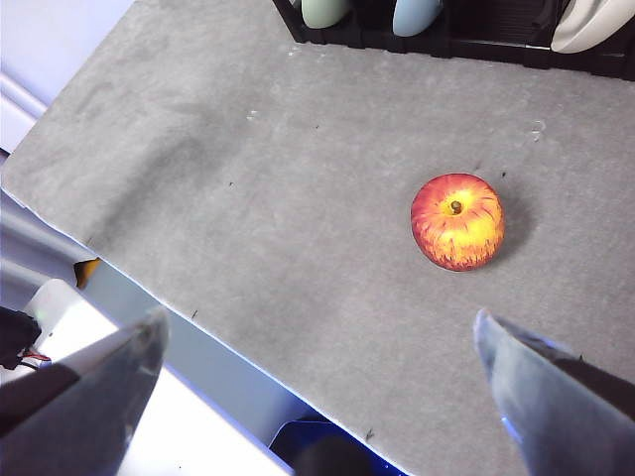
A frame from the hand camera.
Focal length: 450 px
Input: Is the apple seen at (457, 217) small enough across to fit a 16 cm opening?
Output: Yes
